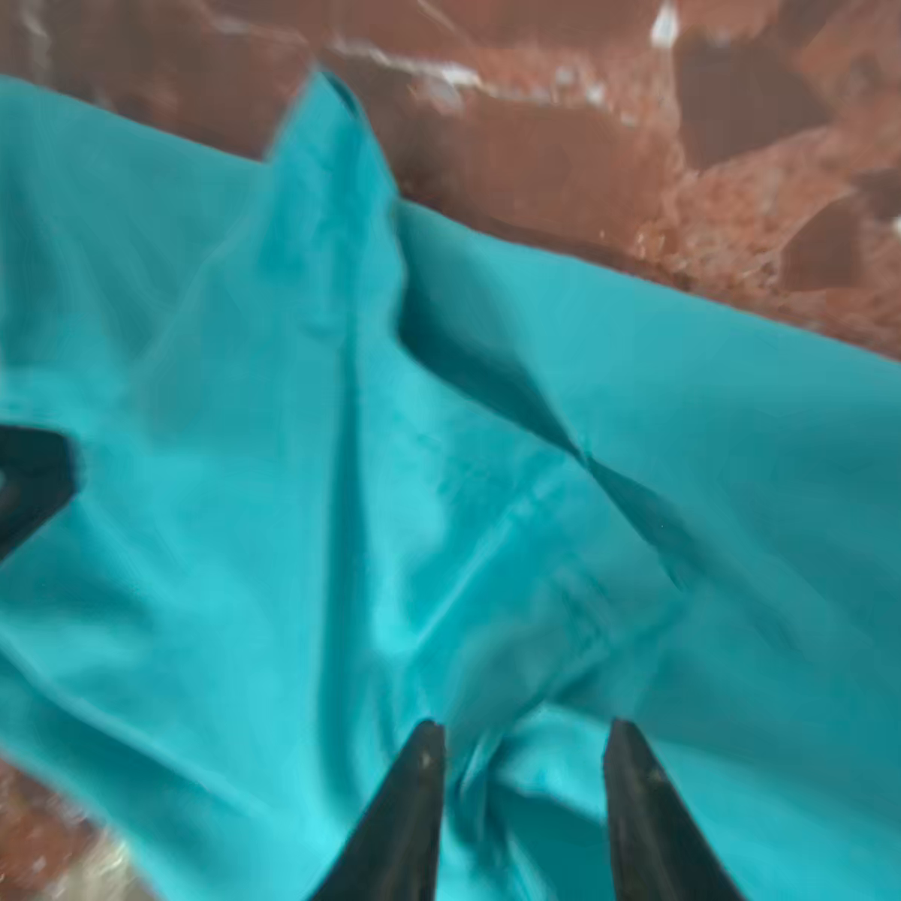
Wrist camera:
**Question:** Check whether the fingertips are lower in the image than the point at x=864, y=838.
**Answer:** no

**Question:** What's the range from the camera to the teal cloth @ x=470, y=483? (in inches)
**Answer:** 4 inches

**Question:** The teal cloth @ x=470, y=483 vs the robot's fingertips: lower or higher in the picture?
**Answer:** higher

